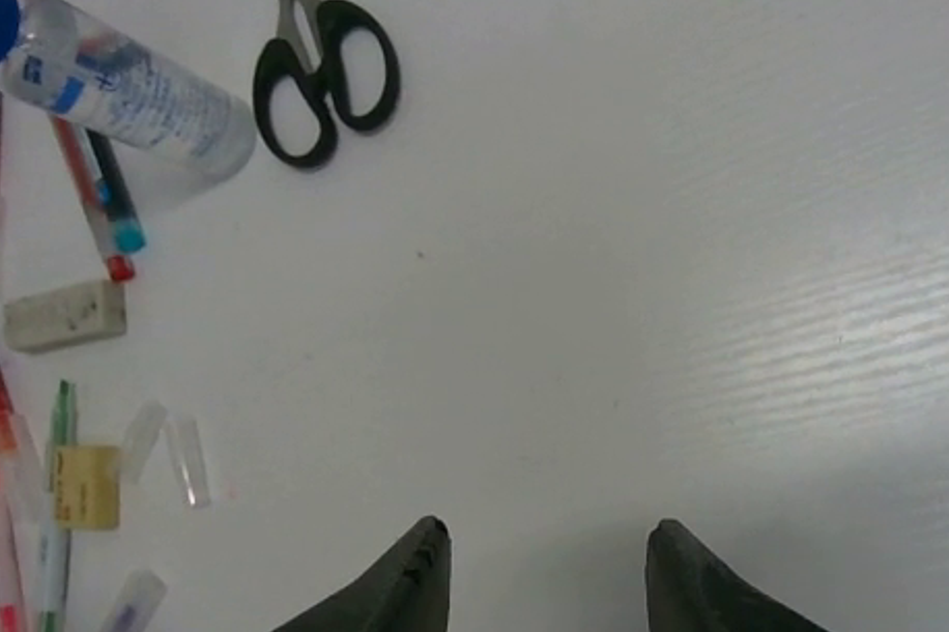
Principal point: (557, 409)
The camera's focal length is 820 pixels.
**Question:** Give the eraser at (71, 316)'s coordinates in the camera frame, in centimetres, with axes x right, y down, z forward.
**Answer:** [-18.8, -3.6, 31.2]

